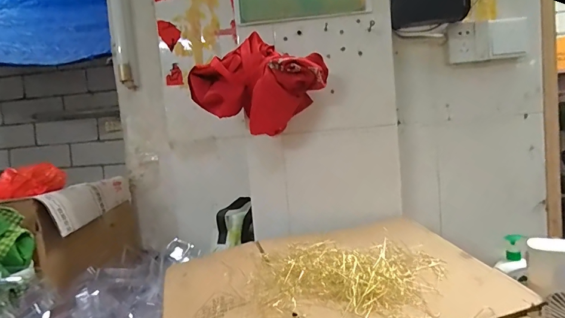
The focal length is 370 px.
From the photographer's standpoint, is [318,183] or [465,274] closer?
[465,274]

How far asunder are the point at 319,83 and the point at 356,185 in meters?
0.247

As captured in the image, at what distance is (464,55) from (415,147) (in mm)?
251

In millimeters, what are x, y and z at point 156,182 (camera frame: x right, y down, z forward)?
(-368, 67, 1089)

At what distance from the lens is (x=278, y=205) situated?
875 millimetres

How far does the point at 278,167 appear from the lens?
0.870 m

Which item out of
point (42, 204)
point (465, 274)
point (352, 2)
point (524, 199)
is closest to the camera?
point (465, 274)

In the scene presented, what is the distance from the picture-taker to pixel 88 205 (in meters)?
0.837

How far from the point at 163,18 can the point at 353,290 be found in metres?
0.847

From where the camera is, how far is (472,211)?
98.5 centimetres

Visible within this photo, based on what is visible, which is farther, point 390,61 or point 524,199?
point 524,199

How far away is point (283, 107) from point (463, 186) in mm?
555

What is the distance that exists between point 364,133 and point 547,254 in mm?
400

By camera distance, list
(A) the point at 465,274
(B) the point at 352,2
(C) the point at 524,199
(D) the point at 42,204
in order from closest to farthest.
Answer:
(A) the point at 465,274
(D) the point at 42,204
(B) the point at 352,2
(C) the point at 524,199

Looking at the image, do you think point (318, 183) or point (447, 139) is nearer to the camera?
point (318, 183)

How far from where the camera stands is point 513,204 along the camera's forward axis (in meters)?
0.966

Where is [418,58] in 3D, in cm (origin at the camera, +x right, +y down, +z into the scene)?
(33.9, -25.0, 92.9)

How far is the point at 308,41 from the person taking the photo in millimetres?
841

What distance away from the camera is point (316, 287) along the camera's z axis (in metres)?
0.557

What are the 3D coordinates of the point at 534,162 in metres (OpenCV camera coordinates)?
(0.638, 0.008, 0.947)

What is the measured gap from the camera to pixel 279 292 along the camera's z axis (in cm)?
55.8

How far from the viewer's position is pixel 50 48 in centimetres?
196.3

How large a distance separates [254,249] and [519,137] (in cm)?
73.1
